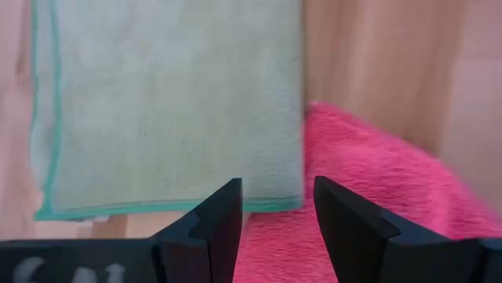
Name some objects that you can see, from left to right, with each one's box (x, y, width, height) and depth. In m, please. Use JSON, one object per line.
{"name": "light green cloth", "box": [31, 0, 272, 219], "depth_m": 0.171}
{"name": "pink towel", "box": [235, 103, 267, 180], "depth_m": 0.122}

